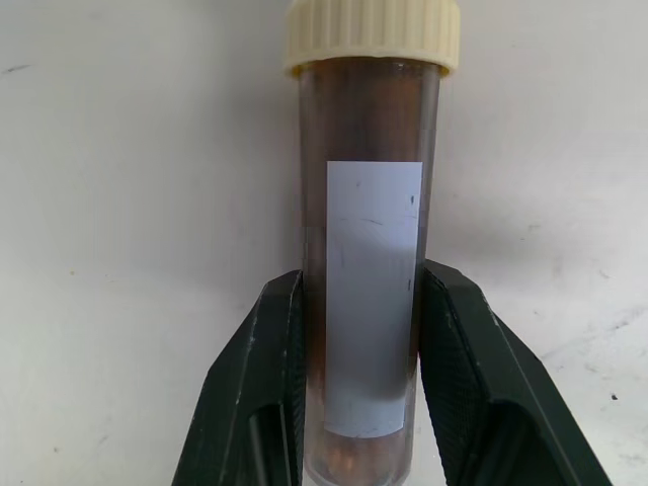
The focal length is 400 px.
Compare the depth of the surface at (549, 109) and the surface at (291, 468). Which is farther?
The surface at (549, 109)

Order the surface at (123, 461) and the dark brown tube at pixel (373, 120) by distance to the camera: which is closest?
The dark brown tube at pixel (373, 120)

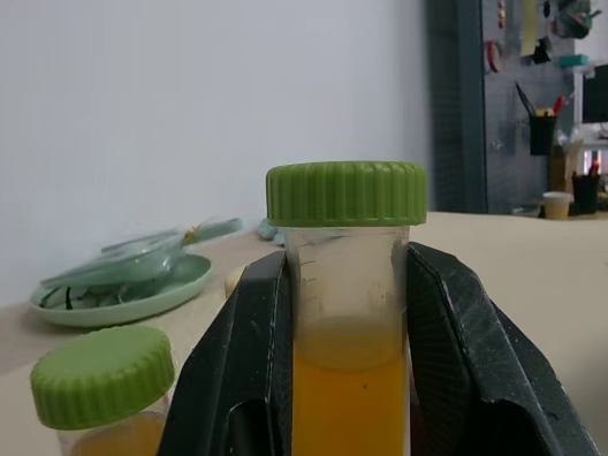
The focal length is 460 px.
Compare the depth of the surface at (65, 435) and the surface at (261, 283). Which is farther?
The surface at (65, 435)

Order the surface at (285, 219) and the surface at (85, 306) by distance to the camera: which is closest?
The surface at (285, 219)

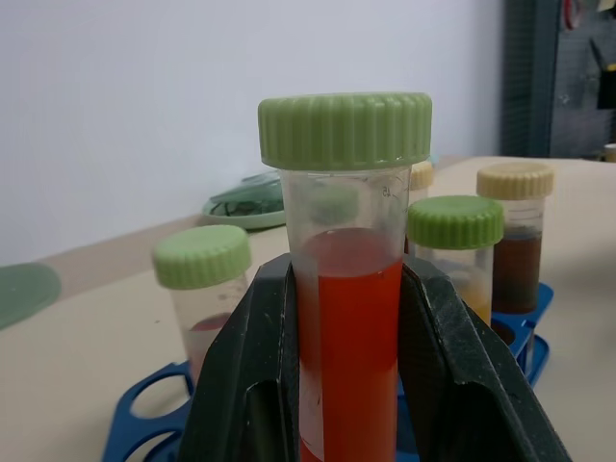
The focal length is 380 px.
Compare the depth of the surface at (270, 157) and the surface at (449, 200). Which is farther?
The surface at (449, 200)

